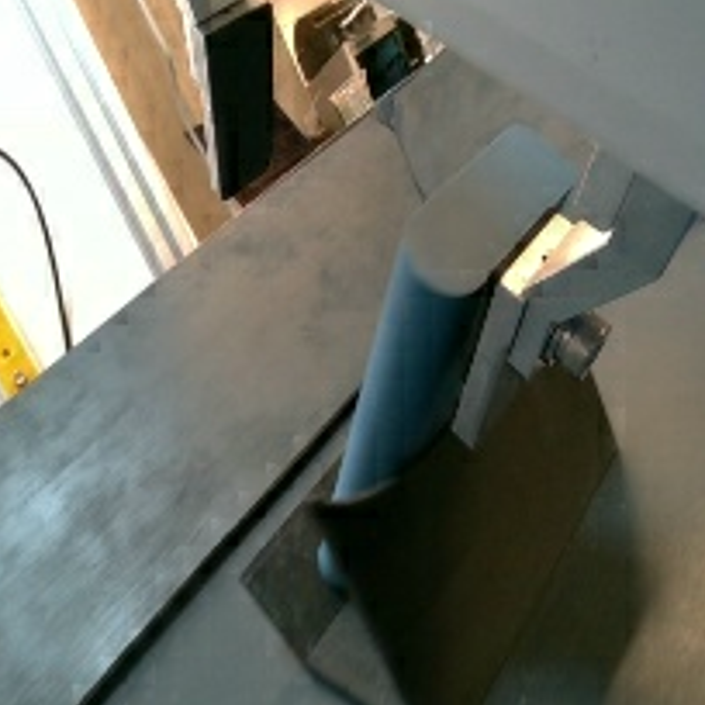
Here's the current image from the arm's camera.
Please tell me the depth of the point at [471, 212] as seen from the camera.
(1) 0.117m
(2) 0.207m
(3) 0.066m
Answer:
1
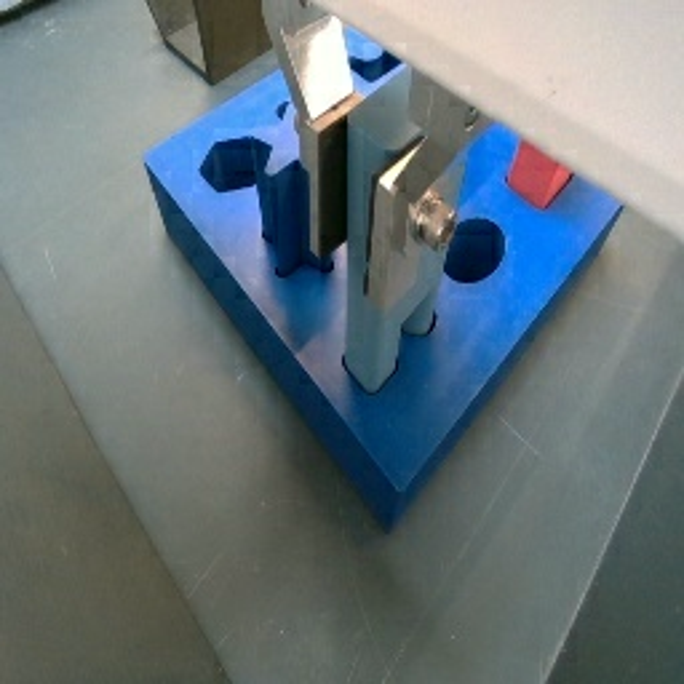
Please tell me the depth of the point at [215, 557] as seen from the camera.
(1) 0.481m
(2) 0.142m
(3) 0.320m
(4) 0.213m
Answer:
4
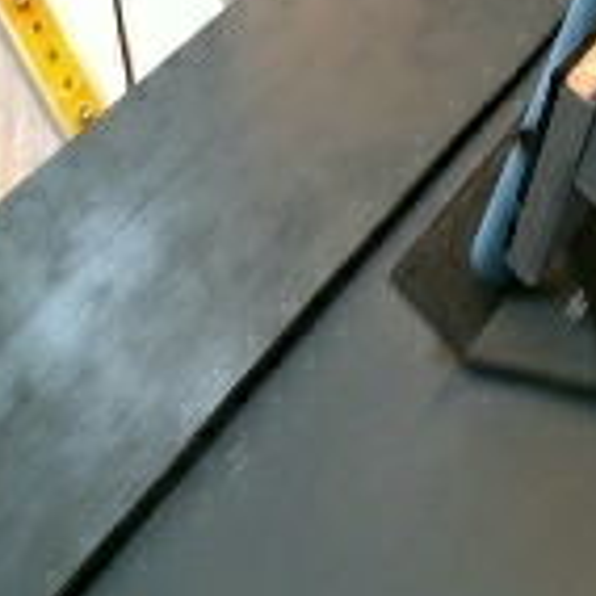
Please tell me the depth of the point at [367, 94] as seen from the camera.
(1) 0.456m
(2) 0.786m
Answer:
1
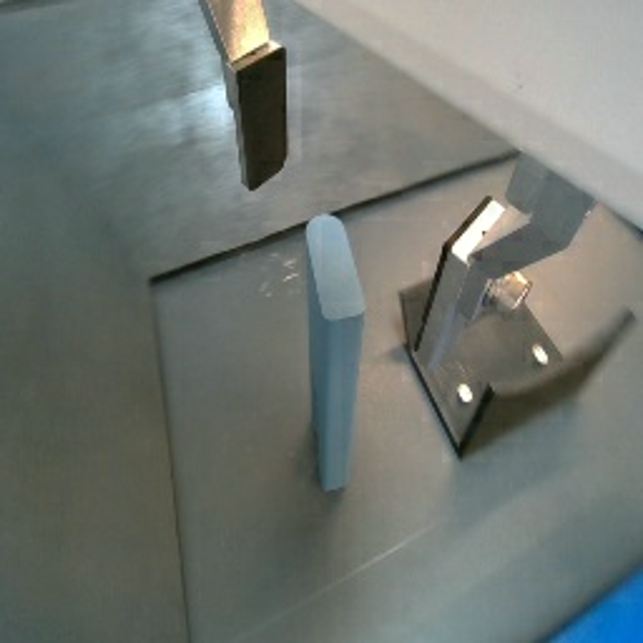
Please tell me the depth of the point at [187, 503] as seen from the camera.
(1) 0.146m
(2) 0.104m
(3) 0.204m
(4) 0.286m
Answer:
4
